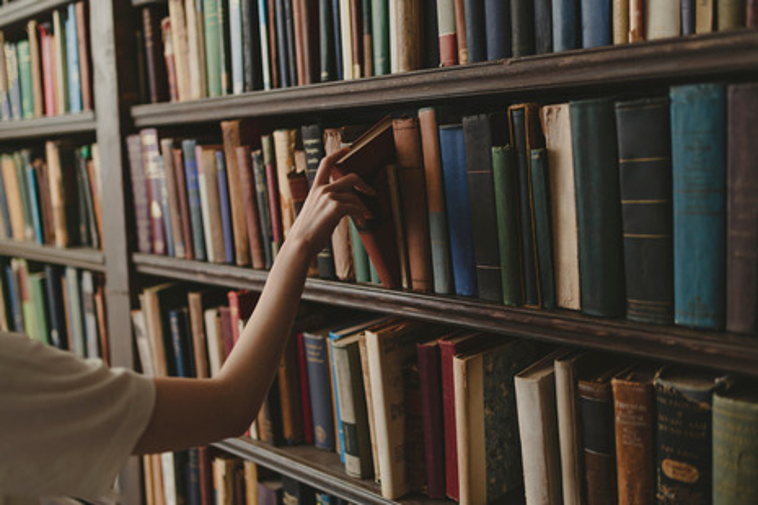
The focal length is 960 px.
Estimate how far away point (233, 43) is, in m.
1.34
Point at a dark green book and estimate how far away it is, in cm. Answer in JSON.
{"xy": [599, 207], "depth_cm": 97.9}
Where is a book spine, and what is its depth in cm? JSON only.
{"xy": [740, 215], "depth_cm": 88.6}
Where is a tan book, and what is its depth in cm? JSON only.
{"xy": [563, 204], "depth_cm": 101.4}
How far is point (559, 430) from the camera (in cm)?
105.3
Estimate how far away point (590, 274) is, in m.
1.00
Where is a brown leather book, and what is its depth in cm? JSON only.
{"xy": [414, 201], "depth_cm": 112.0}
